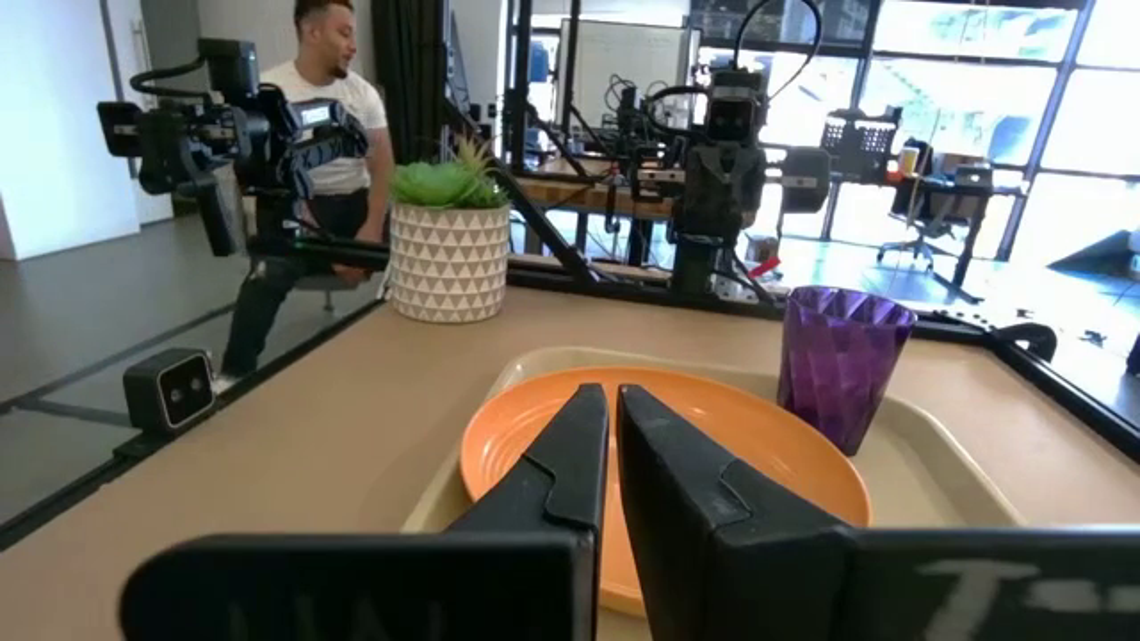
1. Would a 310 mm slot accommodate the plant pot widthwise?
yes
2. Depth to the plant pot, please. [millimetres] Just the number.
621
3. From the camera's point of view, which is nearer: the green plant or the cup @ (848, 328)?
cup
